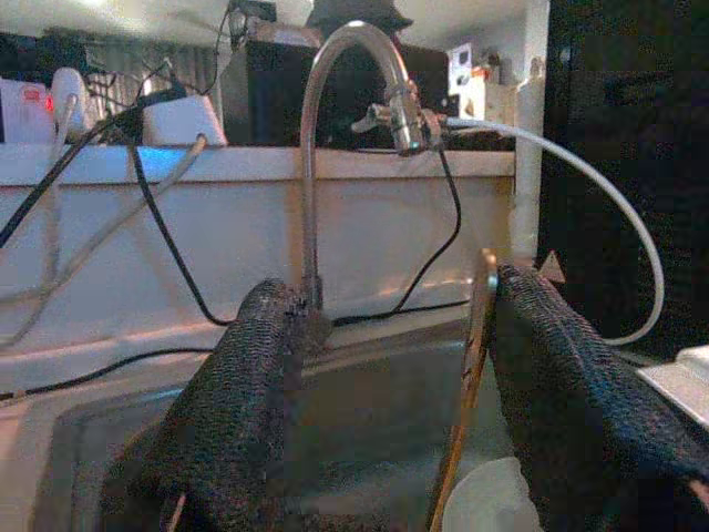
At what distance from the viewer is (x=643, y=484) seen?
0.06 meters

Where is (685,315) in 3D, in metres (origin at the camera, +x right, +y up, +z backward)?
(0.335, -0.042, -0.451)

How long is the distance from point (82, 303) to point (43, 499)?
19.6cm

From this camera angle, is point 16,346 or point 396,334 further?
point 396,334

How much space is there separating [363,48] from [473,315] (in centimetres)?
32.7

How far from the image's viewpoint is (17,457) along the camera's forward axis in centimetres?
33.7

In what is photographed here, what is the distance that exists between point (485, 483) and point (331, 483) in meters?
0.17

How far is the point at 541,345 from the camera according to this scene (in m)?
0.07

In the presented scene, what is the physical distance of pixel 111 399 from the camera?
408mm

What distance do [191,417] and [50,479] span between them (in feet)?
1.11

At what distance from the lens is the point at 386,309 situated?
24.64 inches

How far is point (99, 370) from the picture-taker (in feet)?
1.46

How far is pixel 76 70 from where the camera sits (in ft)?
1.36

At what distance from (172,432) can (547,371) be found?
57 mm

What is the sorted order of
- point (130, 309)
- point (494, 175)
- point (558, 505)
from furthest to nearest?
point (494, 175) > point (130, 309) > point (558, 505)

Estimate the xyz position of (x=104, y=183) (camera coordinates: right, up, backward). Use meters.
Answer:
(-0.240, 0.085, -0.415)

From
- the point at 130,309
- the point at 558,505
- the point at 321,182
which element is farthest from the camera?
the point at 321,182

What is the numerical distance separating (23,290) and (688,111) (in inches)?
25.55

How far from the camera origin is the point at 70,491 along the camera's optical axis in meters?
0.30

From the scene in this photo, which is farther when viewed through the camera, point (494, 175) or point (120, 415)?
point (494, 175)

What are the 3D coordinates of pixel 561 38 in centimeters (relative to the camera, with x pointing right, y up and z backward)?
(23.3, 27.1, -50.2)

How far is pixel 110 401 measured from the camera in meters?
0.41

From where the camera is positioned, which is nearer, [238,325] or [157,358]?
[238,325]
